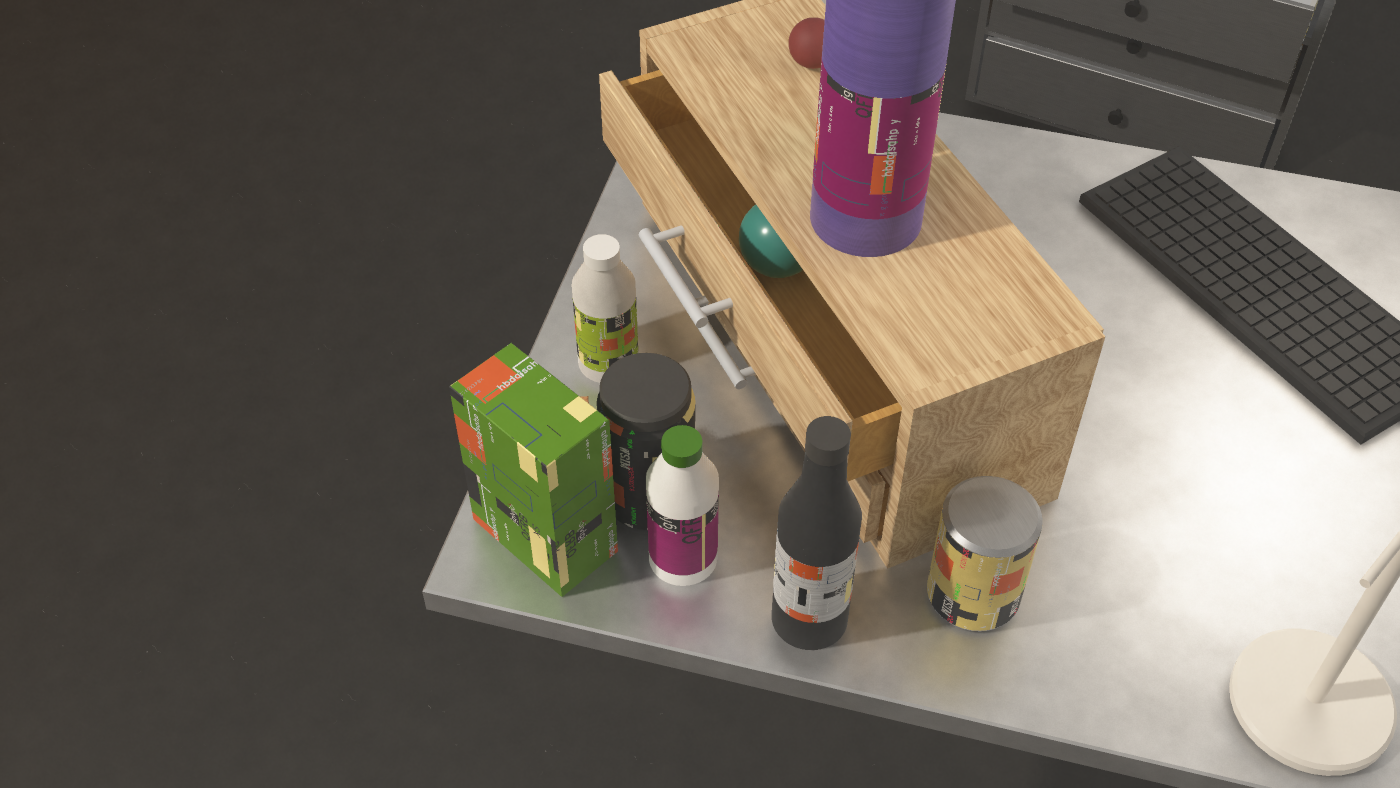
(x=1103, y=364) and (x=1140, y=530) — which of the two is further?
(x=1103, y=364)

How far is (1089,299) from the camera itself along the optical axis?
1.467 m

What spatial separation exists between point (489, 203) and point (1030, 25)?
3.420 feet

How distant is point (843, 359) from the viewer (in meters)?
1.272

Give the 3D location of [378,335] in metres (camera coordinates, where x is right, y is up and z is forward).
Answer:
(-0.547, 0.100, 2.705)

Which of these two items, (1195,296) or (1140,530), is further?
(1195,296)

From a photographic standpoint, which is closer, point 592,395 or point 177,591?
point 592,395

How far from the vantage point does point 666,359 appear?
48.36 inches

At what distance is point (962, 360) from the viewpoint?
1151mm

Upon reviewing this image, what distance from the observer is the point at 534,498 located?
117.8 cm

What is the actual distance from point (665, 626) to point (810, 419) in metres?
0.204

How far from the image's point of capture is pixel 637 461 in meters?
1.222

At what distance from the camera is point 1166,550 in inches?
50.67

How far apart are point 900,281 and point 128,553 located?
5.317 feet

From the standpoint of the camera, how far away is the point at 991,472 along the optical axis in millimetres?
1237

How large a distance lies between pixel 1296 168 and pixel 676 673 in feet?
5.182

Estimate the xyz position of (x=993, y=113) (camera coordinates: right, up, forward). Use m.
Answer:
(0.569, 0.544, 3.081)
